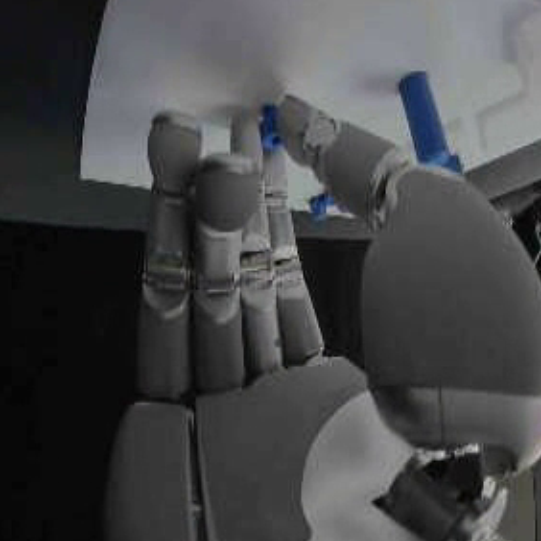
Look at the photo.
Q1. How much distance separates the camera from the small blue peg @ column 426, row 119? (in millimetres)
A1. 97

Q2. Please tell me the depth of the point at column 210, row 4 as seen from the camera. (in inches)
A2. 2.8

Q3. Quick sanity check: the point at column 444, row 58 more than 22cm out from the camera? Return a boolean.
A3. false

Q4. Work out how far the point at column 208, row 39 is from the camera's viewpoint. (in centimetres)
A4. 8.5

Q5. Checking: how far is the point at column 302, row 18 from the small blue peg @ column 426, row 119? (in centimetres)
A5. 7.0

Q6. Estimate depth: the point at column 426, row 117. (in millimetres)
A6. 97

